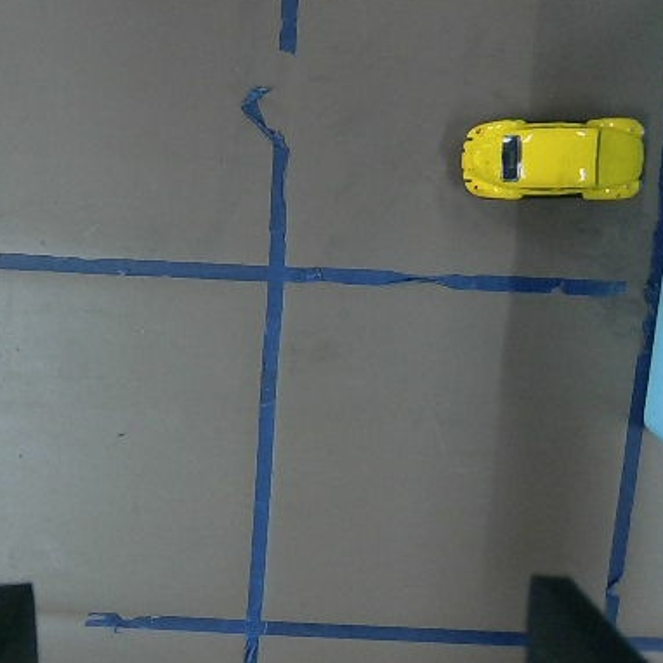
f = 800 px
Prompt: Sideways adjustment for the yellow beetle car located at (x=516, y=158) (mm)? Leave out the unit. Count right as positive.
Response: +160

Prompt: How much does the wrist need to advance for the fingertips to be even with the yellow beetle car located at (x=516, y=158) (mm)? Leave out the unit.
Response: 316

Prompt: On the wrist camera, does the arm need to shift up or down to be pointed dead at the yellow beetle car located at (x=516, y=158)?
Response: up

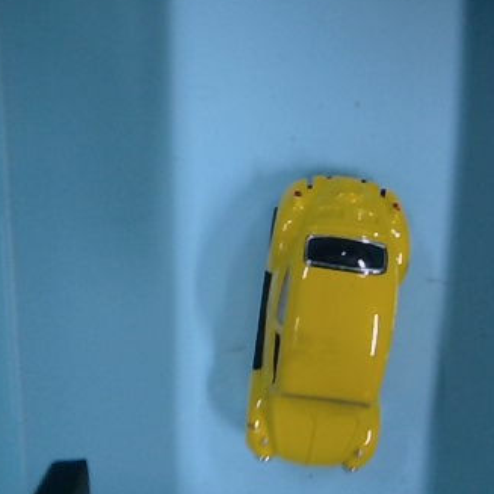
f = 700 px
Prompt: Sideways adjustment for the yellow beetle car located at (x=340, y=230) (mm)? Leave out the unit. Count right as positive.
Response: +17

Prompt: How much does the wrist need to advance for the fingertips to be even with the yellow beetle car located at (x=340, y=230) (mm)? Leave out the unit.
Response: 66

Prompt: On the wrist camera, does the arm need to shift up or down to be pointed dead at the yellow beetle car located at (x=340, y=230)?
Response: up

